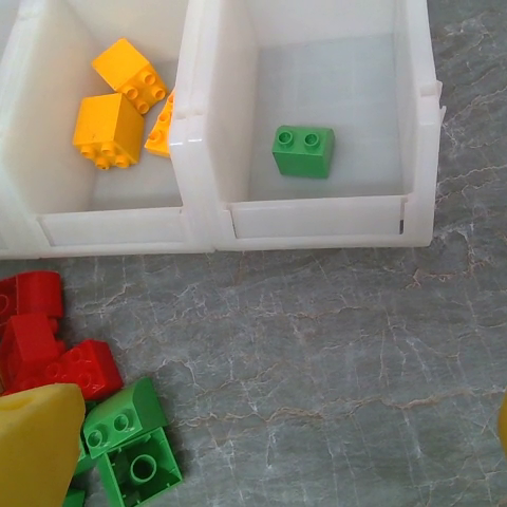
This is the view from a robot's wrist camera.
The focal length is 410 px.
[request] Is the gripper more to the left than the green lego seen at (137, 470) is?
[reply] nope
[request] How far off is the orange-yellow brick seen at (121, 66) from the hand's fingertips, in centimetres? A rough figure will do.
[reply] 29
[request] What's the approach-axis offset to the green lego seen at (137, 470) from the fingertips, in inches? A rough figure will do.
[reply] 3
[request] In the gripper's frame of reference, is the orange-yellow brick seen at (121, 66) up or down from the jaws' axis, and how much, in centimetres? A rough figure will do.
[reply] up 6
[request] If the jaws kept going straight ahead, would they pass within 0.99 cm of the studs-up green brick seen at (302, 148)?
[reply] nope
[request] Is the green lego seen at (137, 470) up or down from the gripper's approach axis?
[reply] down
